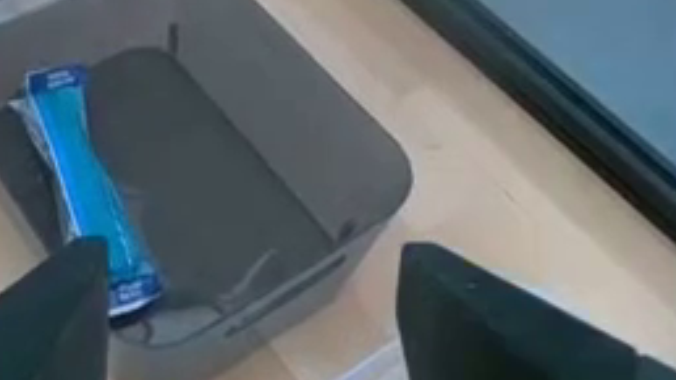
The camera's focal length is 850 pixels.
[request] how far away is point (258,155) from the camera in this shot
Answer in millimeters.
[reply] around 431 mm
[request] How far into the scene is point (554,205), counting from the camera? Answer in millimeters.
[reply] around 451 mm
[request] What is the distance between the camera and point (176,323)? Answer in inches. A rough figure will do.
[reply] around 15 in
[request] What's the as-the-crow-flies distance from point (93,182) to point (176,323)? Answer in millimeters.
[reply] around 75 mm
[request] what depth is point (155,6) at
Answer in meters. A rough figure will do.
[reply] around 0.44 m
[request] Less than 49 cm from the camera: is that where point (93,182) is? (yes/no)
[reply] yes
